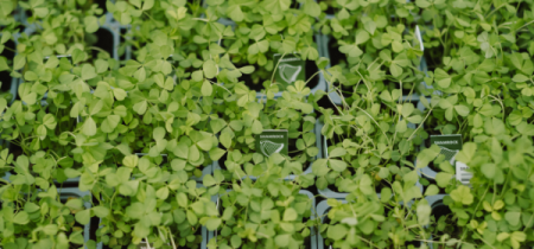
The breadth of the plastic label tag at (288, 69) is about 26mm.
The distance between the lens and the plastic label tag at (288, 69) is 501mm.
